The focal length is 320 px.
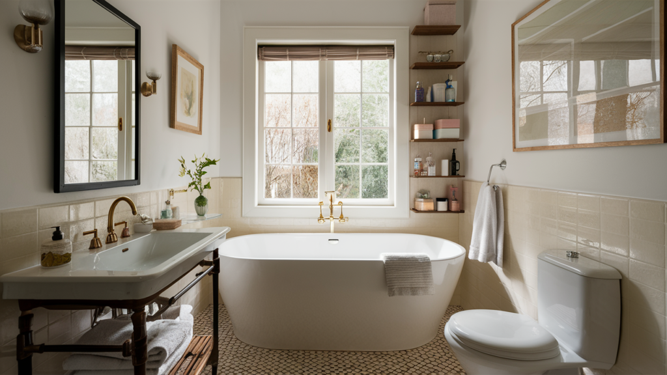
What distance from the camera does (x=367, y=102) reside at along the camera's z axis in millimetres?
3061

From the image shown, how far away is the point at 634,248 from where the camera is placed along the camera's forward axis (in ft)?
4.32

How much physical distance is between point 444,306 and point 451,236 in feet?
2.95

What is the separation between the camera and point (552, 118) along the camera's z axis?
1.77 m

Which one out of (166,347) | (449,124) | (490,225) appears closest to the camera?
(166,347)

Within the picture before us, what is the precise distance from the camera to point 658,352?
1.23 m

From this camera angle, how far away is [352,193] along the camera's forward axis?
3.10m

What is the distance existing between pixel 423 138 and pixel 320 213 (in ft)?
3.75

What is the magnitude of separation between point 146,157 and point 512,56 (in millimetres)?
2424

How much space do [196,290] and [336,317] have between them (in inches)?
50.1

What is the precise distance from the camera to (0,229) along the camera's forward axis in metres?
1.08

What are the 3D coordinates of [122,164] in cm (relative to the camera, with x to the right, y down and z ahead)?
(-110, -12, 166)

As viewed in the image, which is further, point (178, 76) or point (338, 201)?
point (338, 201)

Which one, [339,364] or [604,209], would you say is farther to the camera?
[339,364]

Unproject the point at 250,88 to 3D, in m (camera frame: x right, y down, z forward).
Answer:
(-0.77, -0.92, 2.93)

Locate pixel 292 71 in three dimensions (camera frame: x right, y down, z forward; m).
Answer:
(-0.39, -1.12, 3.05)

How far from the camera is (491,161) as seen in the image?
2426 mm

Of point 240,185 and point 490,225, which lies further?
point 240,185

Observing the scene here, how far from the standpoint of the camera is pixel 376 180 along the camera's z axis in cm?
309

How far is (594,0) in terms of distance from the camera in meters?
1.50

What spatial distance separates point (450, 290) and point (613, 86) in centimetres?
143

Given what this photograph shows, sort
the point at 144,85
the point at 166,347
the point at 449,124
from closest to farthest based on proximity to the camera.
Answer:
the point at 166,347, the point at 144,85, the point at 449,124

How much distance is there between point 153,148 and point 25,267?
3.18 ft
